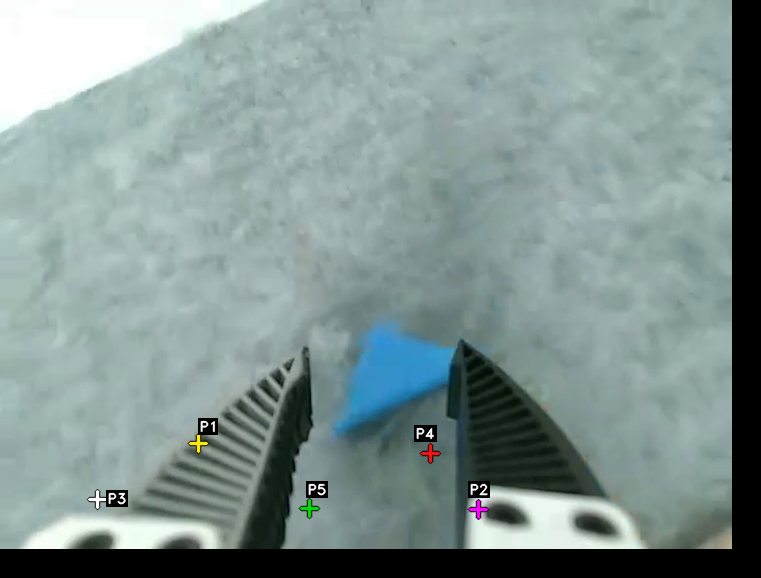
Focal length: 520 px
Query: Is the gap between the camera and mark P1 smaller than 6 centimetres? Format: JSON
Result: {"result": false}
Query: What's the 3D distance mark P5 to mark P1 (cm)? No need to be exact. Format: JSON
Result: {"result_cm": 8}
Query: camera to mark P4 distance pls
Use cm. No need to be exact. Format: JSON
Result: {"result_cm": 16}
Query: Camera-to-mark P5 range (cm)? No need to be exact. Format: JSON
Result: {"result_cm": 16}
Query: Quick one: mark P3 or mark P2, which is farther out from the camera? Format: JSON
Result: {"result": "mark P3"}
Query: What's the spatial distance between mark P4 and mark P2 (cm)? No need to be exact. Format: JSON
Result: {"result_cm": 9}
